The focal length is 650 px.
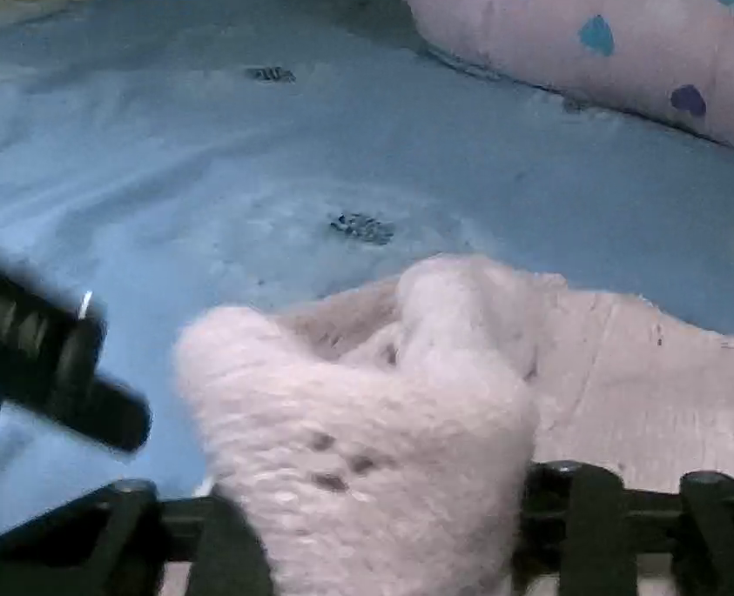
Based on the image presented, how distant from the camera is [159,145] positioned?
499 millimetres

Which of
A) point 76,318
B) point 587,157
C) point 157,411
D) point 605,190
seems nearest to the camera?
point 76,318

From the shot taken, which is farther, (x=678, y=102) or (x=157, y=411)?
(x=678, y=102)

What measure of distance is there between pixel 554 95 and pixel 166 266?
1.862 feet

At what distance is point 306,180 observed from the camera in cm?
45.2

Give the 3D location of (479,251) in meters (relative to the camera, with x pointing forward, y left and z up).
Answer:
(0.381, -0.067, 0.028)

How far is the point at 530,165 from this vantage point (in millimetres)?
524

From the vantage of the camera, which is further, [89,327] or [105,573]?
[89,327]

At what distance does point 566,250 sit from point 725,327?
11.3cm

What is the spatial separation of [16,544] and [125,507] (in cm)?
1.7

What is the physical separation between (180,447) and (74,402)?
9.7 centimetres

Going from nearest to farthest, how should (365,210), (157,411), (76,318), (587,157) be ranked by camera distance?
(76,318), (157,411), (365,210), (587,157)

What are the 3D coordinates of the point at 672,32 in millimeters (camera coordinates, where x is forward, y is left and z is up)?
(584, -317, 281)

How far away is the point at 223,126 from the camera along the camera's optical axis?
54.4 centimetres

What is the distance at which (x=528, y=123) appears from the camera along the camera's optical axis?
0.63 m

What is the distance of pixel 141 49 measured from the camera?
0.79 meters

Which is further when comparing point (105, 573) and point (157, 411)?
point (157, 411)

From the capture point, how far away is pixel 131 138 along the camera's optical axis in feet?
1.68

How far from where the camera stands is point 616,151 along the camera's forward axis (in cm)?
58.4

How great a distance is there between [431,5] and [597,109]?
247 mm

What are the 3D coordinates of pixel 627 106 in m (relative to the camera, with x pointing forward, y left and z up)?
(0.681, -0.298, 0.222)

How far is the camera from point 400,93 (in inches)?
26.48

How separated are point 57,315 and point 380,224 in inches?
10.78
